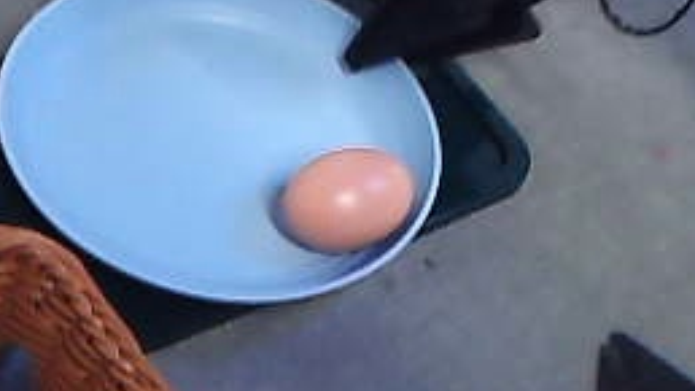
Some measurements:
Does the width of the egg exceed 10 cm? (yes/no)

no

Distance between the egg @ column 348, row 198 and the plate @ column 165, row 93 please
[cm] Leave out the unit.

11.6

How far is the egg from where the picture was taken (cm)? Leave out the unit.

53.4

